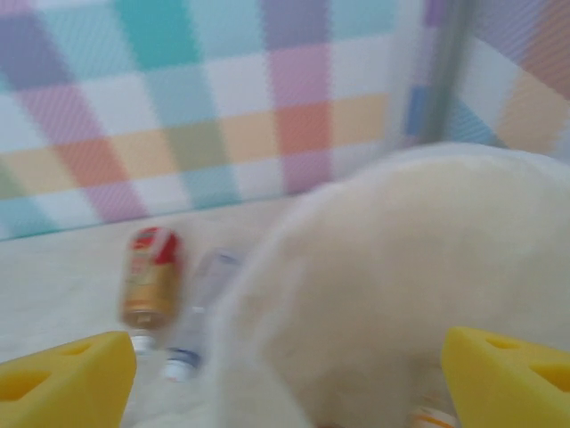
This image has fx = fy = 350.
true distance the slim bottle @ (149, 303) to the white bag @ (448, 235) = 14 inches.
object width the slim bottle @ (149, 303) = 3 inches.
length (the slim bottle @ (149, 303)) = 7 inches.
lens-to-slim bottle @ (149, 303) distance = 18 inches.
